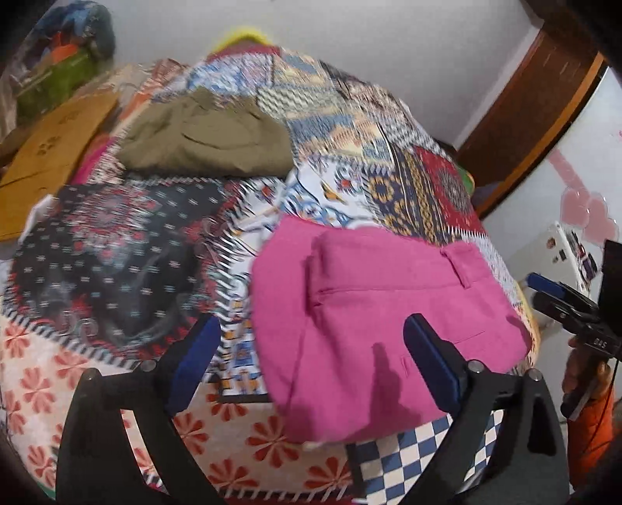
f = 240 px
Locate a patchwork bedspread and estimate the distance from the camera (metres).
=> (117, 241), 0.167 m
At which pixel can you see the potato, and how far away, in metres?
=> I don't see the potato anywhere in the frame.
